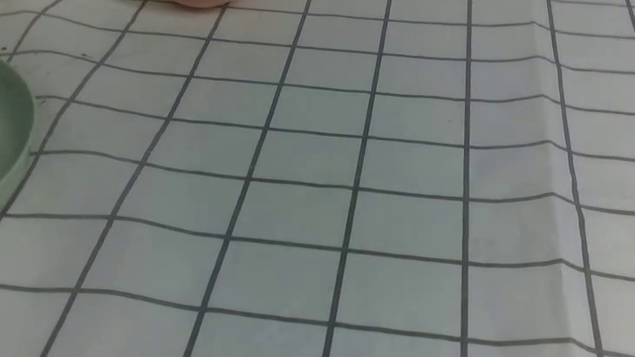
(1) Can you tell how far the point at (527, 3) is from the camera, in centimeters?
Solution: Its depth is about 47.9 cm.
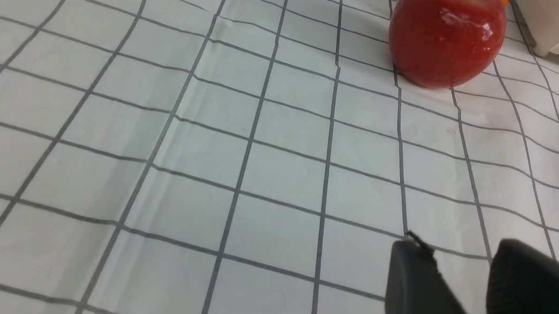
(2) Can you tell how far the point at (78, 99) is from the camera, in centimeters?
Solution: Its depth is about 25.7 cm.
